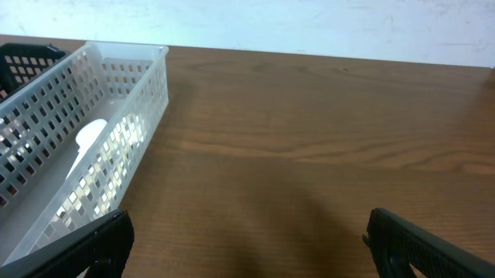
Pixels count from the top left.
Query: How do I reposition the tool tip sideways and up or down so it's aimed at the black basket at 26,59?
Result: Left: 317 millimeters, then up: 26 millimeters
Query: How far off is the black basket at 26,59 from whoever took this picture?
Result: 358 millimeters
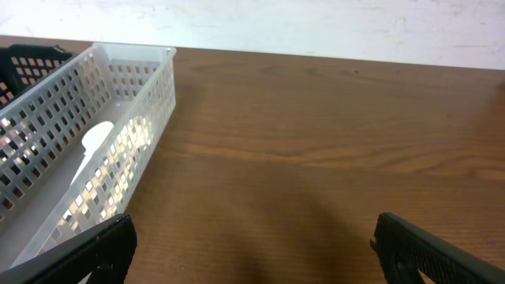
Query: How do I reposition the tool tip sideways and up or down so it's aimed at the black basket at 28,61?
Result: Left: 312 millimeters, then up: 24 millimeters
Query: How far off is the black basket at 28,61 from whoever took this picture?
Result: 354 millimeters
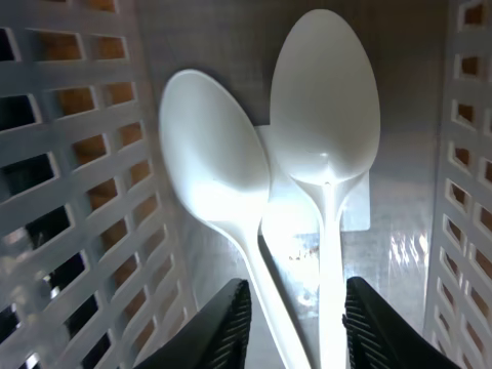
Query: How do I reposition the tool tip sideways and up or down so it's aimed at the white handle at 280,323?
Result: Left: 6 millimeters, then down: 50 millimeters
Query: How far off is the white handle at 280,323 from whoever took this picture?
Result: 152 millimeters
